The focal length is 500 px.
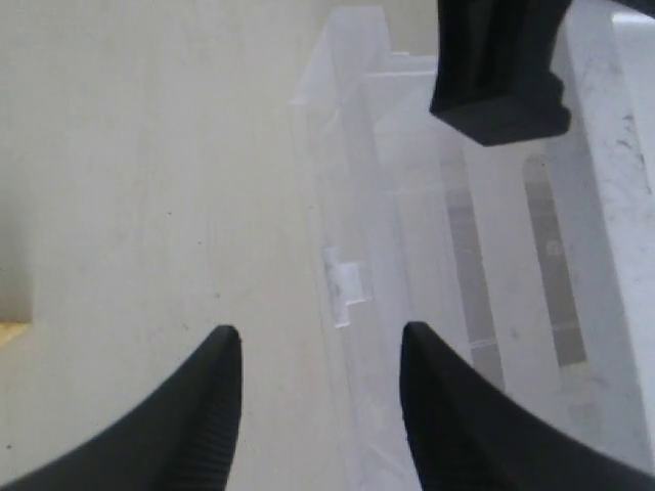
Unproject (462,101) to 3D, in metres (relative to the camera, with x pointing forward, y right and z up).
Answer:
(0.103, 0.028, 0.025)

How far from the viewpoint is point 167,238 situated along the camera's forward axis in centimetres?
33.4

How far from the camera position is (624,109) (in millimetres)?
154

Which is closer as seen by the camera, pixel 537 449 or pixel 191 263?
pixel 537 449

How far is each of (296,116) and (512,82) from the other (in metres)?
0.294

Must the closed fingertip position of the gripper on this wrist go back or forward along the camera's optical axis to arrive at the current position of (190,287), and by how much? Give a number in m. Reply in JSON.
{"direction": "forward", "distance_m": 0.212}

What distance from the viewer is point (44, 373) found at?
0.299 m

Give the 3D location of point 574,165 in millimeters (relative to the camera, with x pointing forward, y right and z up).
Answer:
(152, 74, 17)

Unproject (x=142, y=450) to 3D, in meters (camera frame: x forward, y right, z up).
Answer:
(0.069, -0.025, -0.031)

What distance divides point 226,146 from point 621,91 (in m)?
0.259

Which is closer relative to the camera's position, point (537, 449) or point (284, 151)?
point (537, 449)

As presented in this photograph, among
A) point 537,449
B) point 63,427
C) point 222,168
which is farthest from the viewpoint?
point 222,168

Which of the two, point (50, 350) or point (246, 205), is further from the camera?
point (246, 205)

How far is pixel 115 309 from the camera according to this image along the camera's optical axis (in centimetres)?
31.7

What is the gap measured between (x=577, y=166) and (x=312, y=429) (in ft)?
0.845

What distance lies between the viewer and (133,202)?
0.332 m

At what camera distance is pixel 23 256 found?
307 mm

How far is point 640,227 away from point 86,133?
0.314m

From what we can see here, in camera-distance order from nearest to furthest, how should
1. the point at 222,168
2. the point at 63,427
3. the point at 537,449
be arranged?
the point at 537,449 < the point at 63,427 < the point at 222,168

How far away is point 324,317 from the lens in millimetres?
356

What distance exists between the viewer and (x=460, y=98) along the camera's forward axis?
0.103 meters

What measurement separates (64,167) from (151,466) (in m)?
0.304

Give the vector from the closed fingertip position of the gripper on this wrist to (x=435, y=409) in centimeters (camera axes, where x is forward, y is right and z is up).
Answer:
(-2.7, 2.1, -0.2)

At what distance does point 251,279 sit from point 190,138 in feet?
0.350

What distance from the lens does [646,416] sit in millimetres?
138

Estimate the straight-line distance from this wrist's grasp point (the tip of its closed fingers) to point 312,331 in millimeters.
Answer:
236

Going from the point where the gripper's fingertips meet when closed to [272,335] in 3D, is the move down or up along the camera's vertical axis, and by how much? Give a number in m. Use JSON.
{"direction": "down", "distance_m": 0.044}
